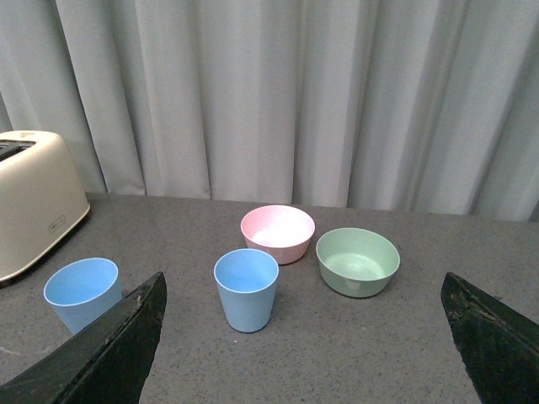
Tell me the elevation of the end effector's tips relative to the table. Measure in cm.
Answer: 27.9 centimetres
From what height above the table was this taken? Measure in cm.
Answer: 34.9 centimetres
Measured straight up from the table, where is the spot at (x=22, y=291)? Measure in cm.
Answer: 0.0 centimetres
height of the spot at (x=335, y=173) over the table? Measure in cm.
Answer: 7.3 centimetres
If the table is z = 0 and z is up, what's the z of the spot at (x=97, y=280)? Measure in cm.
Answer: 5.6 centimetres
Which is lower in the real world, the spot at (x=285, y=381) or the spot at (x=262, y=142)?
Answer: the spot at (x=285, y=381)
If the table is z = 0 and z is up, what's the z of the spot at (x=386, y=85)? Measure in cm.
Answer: 23.6 centimetres
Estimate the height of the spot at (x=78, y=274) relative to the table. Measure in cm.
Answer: 6.9 centimetres
